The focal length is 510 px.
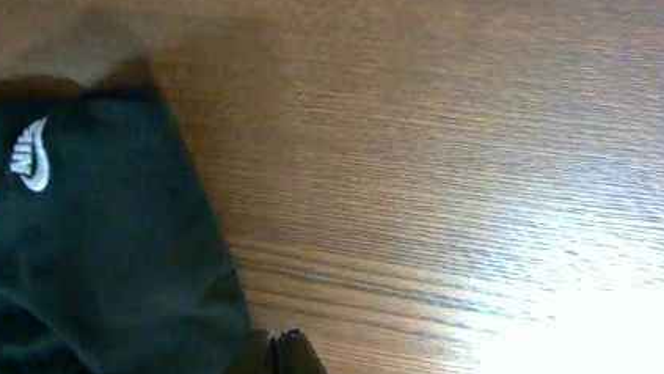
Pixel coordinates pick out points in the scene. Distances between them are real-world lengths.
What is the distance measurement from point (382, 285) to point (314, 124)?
0.270ft

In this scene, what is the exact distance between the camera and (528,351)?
24.8 cm

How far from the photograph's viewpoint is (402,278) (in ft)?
0.79

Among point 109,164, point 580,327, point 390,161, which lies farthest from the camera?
point 580,327

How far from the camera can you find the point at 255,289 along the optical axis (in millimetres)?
249

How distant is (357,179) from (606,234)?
0.10 metres

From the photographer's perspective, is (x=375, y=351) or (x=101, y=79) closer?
(x=101, y=79)

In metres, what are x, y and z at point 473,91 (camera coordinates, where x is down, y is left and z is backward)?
(-0.037, -0.054, -0.204)

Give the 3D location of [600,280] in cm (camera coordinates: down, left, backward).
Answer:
(4.0, -11.3, -23.1)

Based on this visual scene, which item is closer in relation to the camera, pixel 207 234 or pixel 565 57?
pixel 565 57

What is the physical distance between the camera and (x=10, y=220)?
0.20 m

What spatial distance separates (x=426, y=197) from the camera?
22.3 centimetres

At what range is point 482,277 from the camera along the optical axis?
23.5 cm

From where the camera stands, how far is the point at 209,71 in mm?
209

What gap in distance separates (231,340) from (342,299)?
0.183 ft

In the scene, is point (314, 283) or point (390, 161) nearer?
point (390, 161)

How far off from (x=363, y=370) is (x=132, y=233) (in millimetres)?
134

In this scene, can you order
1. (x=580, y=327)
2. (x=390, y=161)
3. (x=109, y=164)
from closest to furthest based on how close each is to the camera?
(x=109, y=164), (x=390, y=161), (x=580, y=327)

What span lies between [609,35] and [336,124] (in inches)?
4.11

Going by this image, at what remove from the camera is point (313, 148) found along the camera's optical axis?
0.717 ft

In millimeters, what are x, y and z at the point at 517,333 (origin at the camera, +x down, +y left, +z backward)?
(67, -84, -245)

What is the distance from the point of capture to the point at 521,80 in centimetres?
20.1
